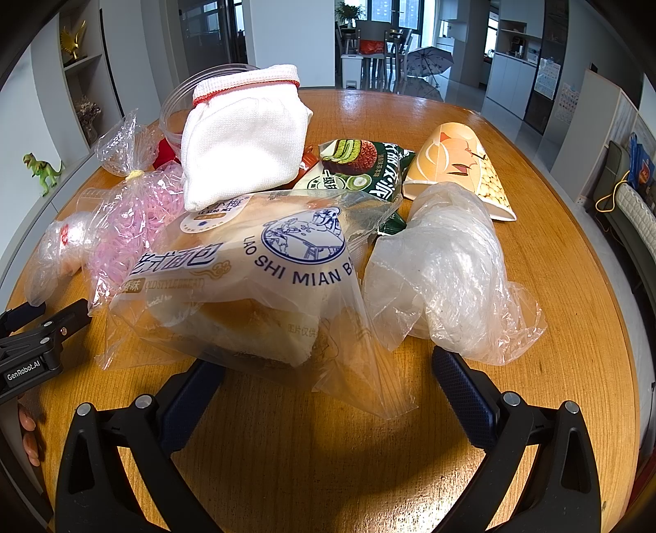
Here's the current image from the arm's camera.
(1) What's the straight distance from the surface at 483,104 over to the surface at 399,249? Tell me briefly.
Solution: I'd say 366.2 cm.
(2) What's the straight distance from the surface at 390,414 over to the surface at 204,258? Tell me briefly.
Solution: I'd say 9.8 cm.
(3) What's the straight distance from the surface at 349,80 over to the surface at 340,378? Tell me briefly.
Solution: I'd say 271.0 cm.
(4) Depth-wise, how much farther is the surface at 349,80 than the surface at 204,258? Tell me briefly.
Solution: My estimate is 183.3 cm.
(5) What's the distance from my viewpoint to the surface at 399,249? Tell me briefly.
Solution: 9.2 cm.
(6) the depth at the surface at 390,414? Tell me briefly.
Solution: Roughly 9.4 cm.
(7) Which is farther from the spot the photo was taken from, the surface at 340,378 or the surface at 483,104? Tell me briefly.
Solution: The surface at 483,104, it's more distant.
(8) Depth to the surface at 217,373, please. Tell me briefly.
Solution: Estimated at 9.7 cm.
